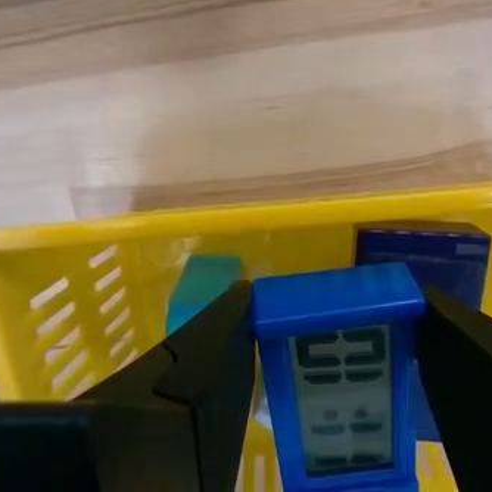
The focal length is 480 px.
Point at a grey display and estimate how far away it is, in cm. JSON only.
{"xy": [341, 358], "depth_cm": 9.6}
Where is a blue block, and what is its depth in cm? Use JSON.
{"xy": [209, 271], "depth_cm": 13.9}
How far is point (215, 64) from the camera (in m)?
0.136
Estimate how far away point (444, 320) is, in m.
0.088
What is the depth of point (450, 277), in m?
0.119
